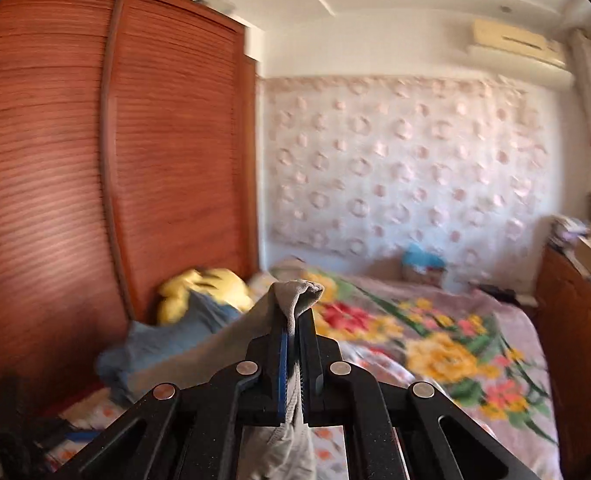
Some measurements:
### So how far away from us is point (202, 356) in this picture?
about 0.5 ft

### Give the depth of point (492, 295) relative to the camera.
about 5.1 ft

### Say the depth of point (321, 349).
about 0.3 ft

### Point (502, 228) is how far from the camera?
about 5.1 ft

### Work out which of point (490, 363) and point (425, 265) is closer to the camera.
point (490, 363)

### From this vantage point, how far off is point (448, 221)?
about 5.5 ft

### Point (448, 221) from point (492, 295), distance?
about 2.1 ft

